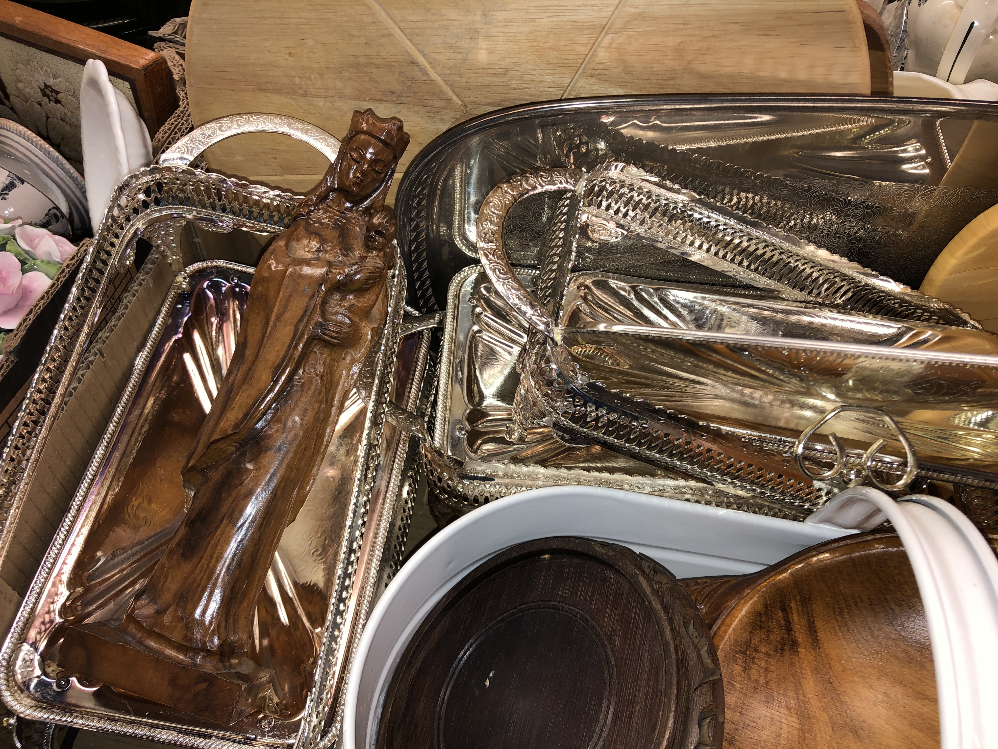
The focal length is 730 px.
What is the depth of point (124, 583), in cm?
45.7
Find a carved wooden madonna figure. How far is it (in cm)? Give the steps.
Position in the image: (259, 443)
Endpoints: (159, 698), (393, 119)
Size in pixels = √((393 - 159)² + (698 - 119)²) = 624 px
Physical size ≈ 34.1 cm
Distance = focal length × physical size / size in pixels = 730 × 34.1 / 624 = 39.9 cm
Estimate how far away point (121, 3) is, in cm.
69.7
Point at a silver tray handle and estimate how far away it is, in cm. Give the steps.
Position in the image: (245, 126)
Endpoints: (160, 156), (337, 138)
Size in pixels = √((337 - 160)² + (156 - 138)²) = 178 px
Physical size ≈ 12.4 cm
Distance = focal length × physical size / size in pixels = 730 × 12.4 / 178 = 50.9 cm
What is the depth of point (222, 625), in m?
0.366
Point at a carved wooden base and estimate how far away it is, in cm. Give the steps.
Position in the image: (163, 674)
Endpoints: (61, 646), (262, 702)
Size in pixels = √((262 - 61)² + (702 - 646)²) = 209 px
Physical size ≈ 12.0 cm
Distance = focal length × physical size / size in pixels = 730 × 12.0 / 209 = 41.9 cm
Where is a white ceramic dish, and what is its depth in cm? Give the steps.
Position in the image: (108, 138)
Endpoints: (96, 230), (98, 60)
Size in pixels = √((98 - 96)² + (230 - 60)²) = 170 px
Physical size ≈ 12.8 cm
Distance = focal length × physical size / size in pixels = 730 × 12.8 / 170 = 55.0 cm
